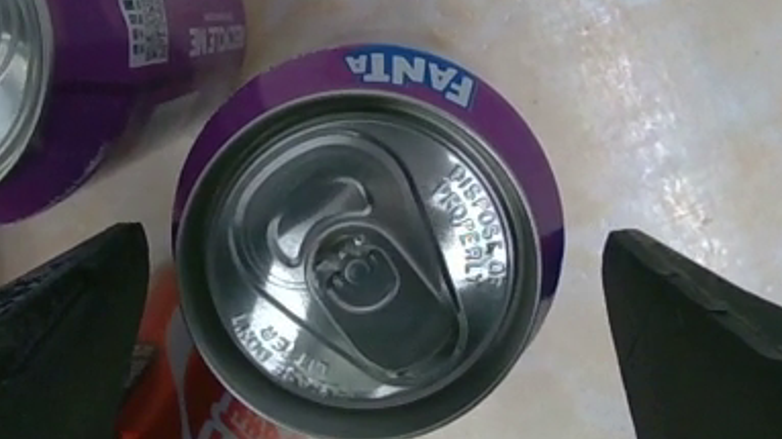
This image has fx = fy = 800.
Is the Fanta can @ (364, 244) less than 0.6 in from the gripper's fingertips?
no
